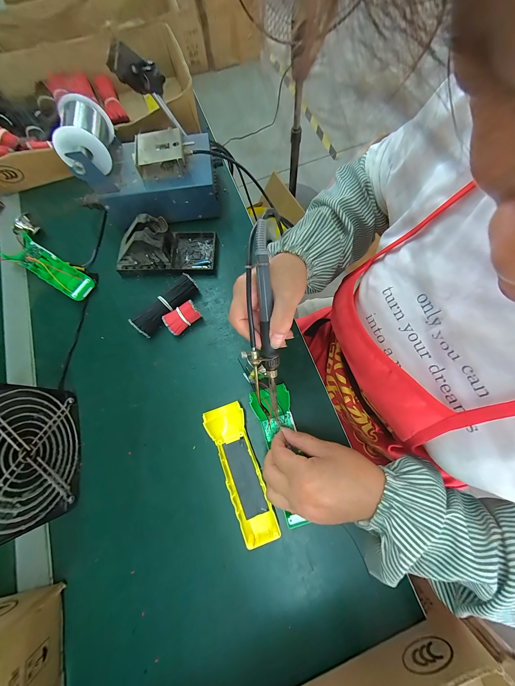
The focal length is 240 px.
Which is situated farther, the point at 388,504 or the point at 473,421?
the point at 388,504

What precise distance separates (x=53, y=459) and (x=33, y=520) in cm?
5.7

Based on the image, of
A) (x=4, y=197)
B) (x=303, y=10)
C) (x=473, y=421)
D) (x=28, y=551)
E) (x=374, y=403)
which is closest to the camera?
(x=473, y=421)

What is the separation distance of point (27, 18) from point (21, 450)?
3.166 ft

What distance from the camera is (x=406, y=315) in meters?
0.23

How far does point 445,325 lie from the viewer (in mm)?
202

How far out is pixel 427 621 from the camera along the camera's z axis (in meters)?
0.26

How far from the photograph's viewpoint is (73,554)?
11.12 inches

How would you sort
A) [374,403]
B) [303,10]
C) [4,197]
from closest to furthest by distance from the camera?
[374,403] < [4,197] < [303,10]

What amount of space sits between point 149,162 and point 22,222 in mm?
246

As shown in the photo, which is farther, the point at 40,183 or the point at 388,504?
the point at 40,183

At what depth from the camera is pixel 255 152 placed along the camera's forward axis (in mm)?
1518

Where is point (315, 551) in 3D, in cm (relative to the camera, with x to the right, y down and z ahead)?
(6.9, 24.8, 28.3)

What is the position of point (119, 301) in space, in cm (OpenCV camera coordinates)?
(-22.4, -6.8, 38.7)

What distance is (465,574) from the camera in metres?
0.19

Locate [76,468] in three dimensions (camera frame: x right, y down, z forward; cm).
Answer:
(-23.3, 16.2, 30.7)

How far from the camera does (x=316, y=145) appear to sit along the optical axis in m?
1.77

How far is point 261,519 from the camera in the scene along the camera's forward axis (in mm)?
288

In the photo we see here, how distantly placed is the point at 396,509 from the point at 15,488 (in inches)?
14.00

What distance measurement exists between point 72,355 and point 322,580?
447 millimetres

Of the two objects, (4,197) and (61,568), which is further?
(4,197)

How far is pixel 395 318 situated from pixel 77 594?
18.51 inches

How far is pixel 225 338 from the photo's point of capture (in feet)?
1.19
